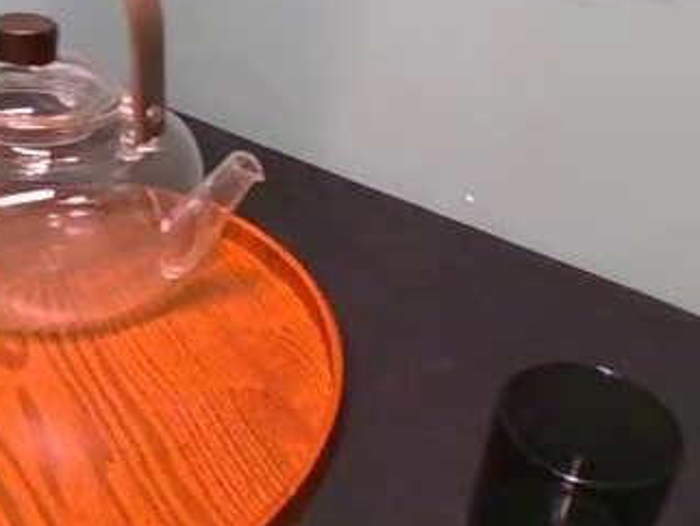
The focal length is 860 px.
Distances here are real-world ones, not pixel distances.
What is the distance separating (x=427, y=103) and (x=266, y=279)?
162mm

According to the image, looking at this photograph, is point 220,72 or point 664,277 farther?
point 220,72

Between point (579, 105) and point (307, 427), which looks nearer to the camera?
point (307, 427)

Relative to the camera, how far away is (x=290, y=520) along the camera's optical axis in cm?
30.2

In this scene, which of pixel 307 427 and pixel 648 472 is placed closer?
pixel 648 472

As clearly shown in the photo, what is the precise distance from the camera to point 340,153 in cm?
58.5

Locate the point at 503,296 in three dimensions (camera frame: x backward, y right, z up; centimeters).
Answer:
(-45.8, 8.3, -1.8)

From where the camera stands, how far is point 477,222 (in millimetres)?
539

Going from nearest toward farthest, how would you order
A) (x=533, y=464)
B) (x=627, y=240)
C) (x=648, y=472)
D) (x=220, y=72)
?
(x=533, y=464) → (x=648, y=472) → (x=627, y=240) → (x=220, y=72)

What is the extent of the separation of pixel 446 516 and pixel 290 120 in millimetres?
351

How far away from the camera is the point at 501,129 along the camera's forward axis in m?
0.506

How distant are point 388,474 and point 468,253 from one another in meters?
0.197

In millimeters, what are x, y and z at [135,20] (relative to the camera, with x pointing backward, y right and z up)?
(-346, -82, 93)

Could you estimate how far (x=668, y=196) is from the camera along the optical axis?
1.509 ft

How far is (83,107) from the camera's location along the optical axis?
1.240 feet

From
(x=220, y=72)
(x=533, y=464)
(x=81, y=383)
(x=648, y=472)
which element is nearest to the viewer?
(x=533, y=464)

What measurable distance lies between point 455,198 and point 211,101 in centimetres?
20.4

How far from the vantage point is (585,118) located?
473 mm

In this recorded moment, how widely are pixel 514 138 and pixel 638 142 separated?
7.5cm

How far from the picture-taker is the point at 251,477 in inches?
12.67

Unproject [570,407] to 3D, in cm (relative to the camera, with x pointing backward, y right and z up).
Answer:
(-31.5, 8.3, -5.5)

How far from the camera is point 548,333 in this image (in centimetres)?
43.1

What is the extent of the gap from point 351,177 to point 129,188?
0.231m
